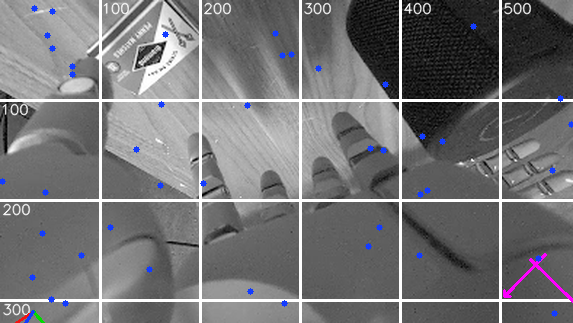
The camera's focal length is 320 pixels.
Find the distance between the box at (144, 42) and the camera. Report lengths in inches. 6.1 inches
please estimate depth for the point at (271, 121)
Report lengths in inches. 11.1 inches
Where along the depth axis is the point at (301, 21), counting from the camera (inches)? 8.1 inches
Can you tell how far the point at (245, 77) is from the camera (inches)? 8.9 inches
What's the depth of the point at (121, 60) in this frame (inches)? 6.2 inches
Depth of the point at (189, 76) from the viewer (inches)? 8.0 inches
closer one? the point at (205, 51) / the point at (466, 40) the point at (466, 40)
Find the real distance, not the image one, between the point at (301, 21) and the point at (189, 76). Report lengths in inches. 3.1 inches
